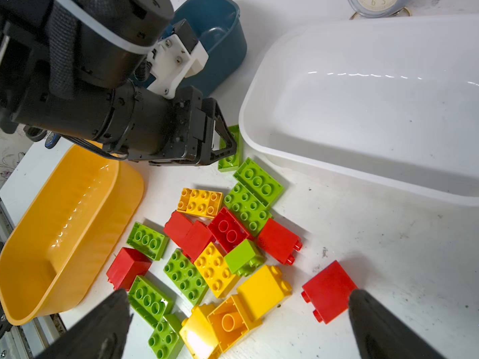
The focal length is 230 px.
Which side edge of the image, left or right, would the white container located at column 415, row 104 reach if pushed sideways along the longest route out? left
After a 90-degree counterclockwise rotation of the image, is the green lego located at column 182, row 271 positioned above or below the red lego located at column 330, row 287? below
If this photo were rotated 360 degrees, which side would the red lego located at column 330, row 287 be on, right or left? right
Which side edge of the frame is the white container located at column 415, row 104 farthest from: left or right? left
